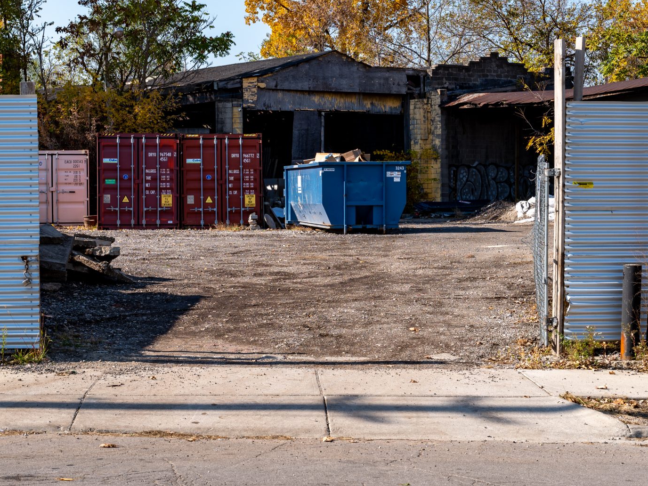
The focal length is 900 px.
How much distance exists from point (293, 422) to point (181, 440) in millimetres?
907

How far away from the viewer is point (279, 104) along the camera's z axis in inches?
1268

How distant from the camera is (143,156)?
2681 centimetres

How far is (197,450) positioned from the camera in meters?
6.20

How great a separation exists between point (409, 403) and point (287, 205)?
2034 cm

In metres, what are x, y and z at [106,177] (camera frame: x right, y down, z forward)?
(-6.55, -1.97, 26.65)

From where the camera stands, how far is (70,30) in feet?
115

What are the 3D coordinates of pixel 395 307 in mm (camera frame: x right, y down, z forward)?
(948, 853, 11998)

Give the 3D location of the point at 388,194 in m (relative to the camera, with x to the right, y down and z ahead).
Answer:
(1.74, -1.30, 24.32)

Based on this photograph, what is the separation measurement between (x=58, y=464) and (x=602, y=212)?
601 cm

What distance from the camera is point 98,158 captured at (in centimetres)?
2663

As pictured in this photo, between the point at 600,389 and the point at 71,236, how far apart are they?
345 inches

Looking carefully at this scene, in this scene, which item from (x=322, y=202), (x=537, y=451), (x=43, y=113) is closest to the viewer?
(x=537, y=451)

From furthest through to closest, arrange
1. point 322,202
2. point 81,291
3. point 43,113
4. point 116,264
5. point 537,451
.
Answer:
1. point 43,113
2. point 322,202
3. point 116,264
4. point 81,291
5. point 537,451

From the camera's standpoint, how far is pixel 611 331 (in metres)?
9.37

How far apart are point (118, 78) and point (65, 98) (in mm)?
4240

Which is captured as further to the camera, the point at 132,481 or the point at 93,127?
the point at 93,127

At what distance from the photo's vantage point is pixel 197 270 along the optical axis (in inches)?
624

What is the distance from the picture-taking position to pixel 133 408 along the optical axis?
7167mm

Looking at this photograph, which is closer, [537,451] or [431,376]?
[537,451]

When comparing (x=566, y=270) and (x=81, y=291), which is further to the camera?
(x=81, y=291)

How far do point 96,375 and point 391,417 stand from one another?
9.45 ft

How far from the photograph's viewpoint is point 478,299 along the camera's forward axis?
40.8 feet
